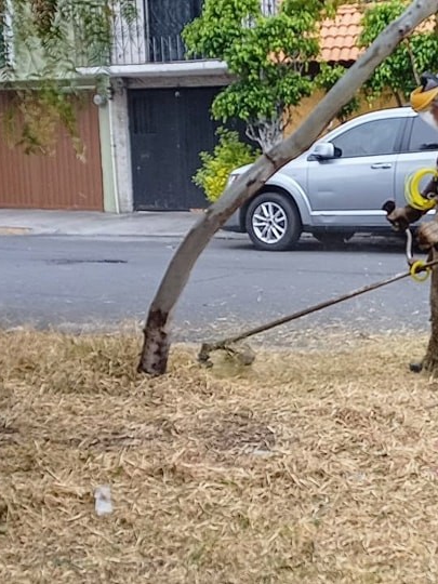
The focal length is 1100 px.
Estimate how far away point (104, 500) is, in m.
4.148
